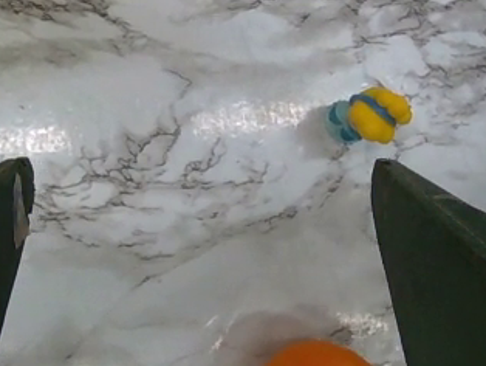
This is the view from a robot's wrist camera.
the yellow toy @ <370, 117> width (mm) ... 28
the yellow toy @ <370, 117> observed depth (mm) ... 323
